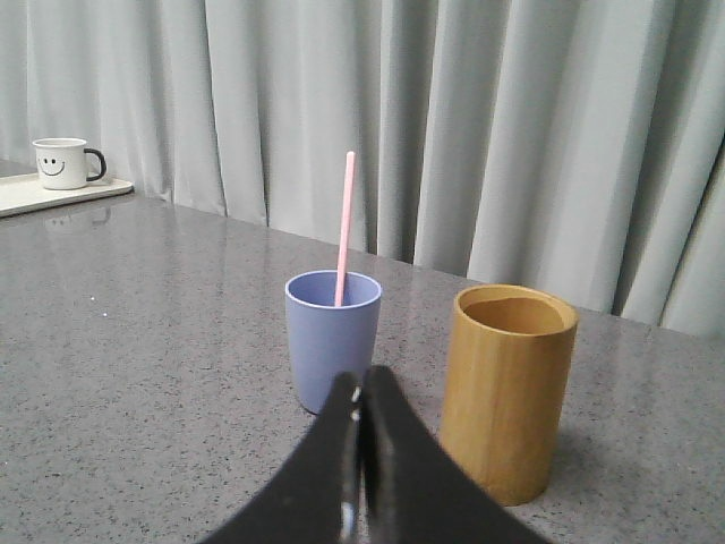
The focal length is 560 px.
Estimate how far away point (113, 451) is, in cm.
40.9
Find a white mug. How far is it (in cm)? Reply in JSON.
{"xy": [59, 155], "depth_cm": 106.0}
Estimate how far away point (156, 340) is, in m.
0.567
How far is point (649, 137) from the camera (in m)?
0.645
